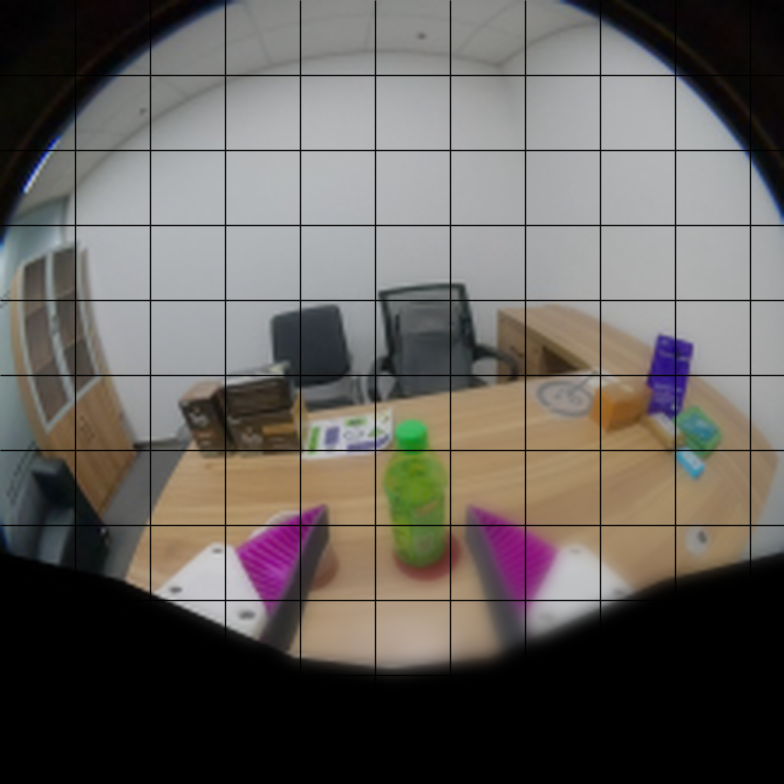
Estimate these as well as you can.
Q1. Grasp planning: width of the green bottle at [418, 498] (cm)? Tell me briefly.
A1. The green bottle at [418, 498] has a width of 5.4 centimeters.

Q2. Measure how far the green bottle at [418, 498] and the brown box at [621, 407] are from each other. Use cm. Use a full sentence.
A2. The distance separating the green bottle at [418, 498] and the brown box at [621, 407] is roughly 49.0 centimeters.

